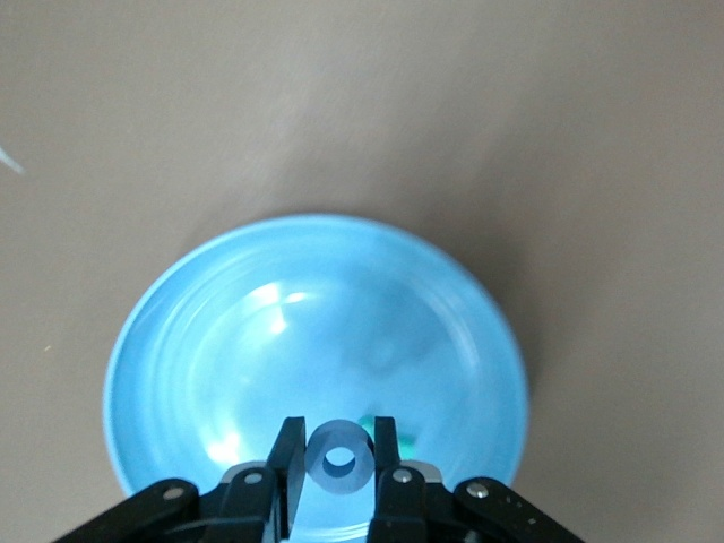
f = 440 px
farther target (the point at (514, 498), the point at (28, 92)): The point at (28, 92)
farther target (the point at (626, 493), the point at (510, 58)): The point at (626, 493)
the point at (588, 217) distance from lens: 21 cm
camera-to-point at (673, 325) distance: 22 cm
